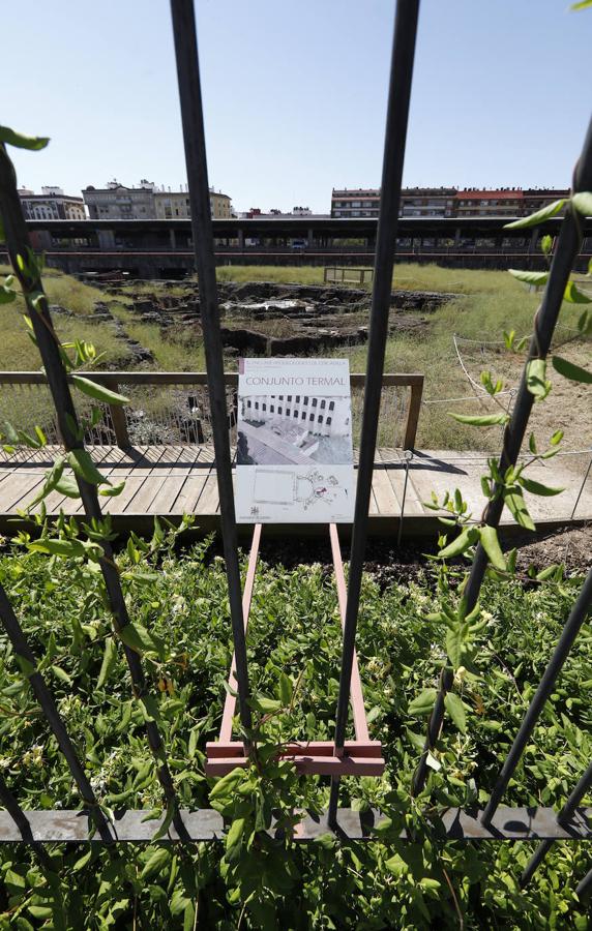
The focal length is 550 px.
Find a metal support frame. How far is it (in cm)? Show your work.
Position in the image: (300, 751)
Edges: (259, 523), (308, 774)
Apparent span = sqrt((308 - 259)**2 + (774 - 523)**2) = 256 px
Physical span ~ 95.0 cm
Depth = focal length * physical span / apparent span = 550 * 95.0 / 256 = 204.1 cm
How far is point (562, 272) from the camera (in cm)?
132.9
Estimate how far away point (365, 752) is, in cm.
204.4
